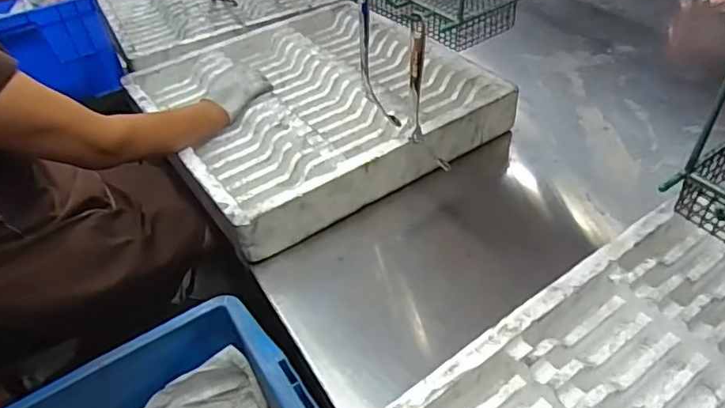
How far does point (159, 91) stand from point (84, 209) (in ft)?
1.085

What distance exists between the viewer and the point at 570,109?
1029 mm

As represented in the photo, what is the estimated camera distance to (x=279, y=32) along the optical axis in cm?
118.7

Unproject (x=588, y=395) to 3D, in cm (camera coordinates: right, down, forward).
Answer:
(21.9, 18.4, 52.9)

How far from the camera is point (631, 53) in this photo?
3.830 ft

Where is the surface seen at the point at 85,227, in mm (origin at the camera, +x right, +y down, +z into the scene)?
(-409, 34, 844)

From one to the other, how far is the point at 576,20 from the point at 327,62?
615 millimetres

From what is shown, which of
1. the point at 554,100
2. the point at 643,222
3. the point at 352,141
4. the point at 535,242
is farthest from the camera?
the point at 554,100

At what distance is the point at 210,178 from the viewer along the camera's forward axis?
841 millimetres

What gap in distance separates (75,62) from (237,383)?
78.5cm

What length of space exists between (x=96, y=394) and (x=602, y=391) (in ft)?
1.746

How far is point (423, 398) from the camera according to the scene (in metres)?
0.545

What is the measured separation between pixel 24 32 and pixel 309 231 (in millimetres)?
667

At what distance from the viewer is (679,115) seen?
3.228 ft

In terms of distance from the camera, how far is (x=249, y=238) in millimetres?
773

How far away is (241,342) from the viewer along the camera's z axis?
63.1 centimetres

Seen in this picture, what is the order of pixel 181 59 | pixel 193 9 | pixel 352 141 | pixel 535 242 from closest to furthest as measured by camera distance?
pixel 535 242 < pixel 352 141 < pixel 181 59 < pixel 193 9

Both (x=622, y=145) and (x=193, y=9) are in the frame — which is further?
(x=193, y=9)

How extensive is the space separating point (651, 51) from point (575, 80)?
0.218 metres

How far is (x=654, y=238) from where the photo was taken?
67.5 cm

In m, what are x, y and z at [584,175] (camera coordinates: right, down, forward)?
(0.370, -0.048, 0.909)

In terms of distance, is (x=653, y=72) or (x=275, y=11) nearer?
(x=653, y=72)

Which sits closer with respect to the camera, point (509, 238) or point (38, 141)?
point (38, 141)
